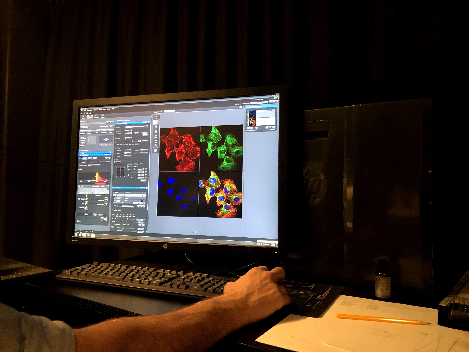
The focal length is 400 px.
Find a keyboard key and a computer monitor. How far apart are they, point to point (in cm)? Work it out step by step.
Keyboard key: at (104, 276), depth ≈ 94.8 cm
Computer monitor: at (181, 170), depth ≈ 112.6 cm
Gap across the image ≈ 30.2 cm
Depth gap = 112.6 - 94.8 = 17.8 cm
Straight-line distance = √(gap across the image² + depth gap²) = √(30.2² + 17.8²) = 35.1 cm
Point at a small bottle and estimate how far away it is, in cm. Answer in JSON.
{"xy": [382, 280], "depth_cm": 87.3}
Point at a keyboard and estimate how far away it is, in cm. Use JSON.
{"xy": [148, 280], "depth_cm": 90.4}
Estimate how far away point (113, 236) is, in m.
1.166
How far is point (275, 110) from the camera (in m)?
1.049
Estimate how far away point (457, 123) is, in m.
1.143
